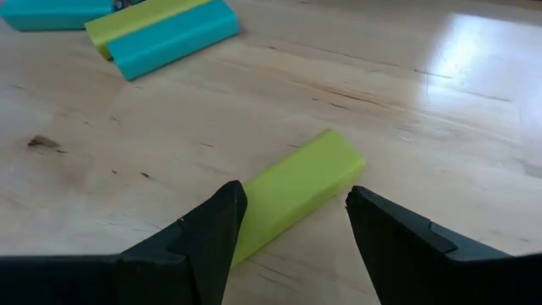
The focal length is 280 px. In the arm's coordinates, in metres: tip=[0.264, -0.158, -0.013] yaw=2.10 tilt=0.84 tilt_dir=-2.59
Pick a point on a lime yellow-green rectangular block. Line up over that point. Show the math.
Lime yellow-green rectangular block: at (141, 15)
Going straight down, the gripper lands at: (297, 203)
Gap right in the picture ≈ -0.087 m
Gap up in the picture ≈ 0.111 m
Picture right, in the arm's axes = (cos(yaw), sin(yaw)) = (cos(2.10), sin(2.10)) = (-0.505, 0.863)
Picture up, in the arm's axes = (-sin(yaw), cos(yaw)) = (-0.863, -0.505)
Move = gap right × picture right + gap up × picture up = -0.087 × (-0.505, 0.863) + 0.111 × (-0.863, -0.505) = (-0.052, -0.131) m
Target = tip + move = (0.264, -0.158) + (-0.052, -0.131) = (0.212, -0.289) m
Distance to move = √((-0.052)² + (-0.131)²) = 0.141 m
Lined up before the move (within 0.02 m)? 0.141 ≥ 0.02, so no
